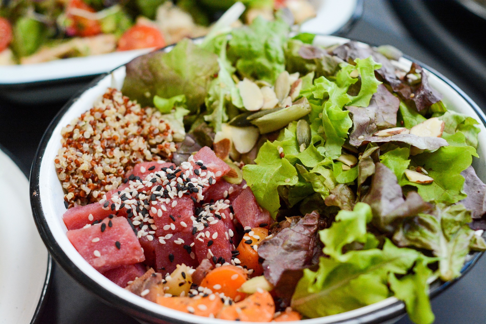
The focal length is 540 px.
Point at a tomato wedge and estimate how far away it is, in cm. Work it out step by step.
Location: (141, 38)
Edges: (118, 41), (163, 36)
Size in pixels = √((163 - 118)² + (41 - 36)²) = 45 px
Actual size ≈ 3.2 cm
Depth = focal length · actual size / size in pixels = 540 · 3.2 / 45 = 38.4 cm
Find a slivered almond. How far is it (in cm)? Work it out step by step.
Location: (391, 132)
Edges: (373, 134), (408, 130)
Size in pixels = √((408 - 373)² + (134 - 130)²) = 35 px
Actual size ≈ 1.4 cm
Depth = focal length · actual size / size in pixels = 540 · 1.4 / 35 = 21.6 cm
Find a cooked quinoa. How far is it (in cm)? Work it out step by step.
Location: (109, 146)
Edges: (62, 181), (157, 110)
Size in pixels = √((157 - 62)² + (181 - 110)²) = 119 px
Actual size ≈ 5.3 cm
Depth = focal length · actual size / size in pixels = 540 · 5.3 / 119 = 24.1 cm
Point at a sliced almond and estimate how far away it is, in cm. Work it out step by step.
Location: (244, 138)
Edges: (231, 138), (259, 136)
Size in pixels = √((259 - 231)² + (138 - 136)²) = 28 px
Actual size ≈ 1.2 cm
Depth = focal length · actual size / size in pixels = 540 · 1.2 / 28 = 23.1 cm
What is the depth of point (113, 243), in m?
0.203
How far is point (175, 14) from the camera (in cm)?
40.3
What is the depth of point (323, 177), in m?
0.214
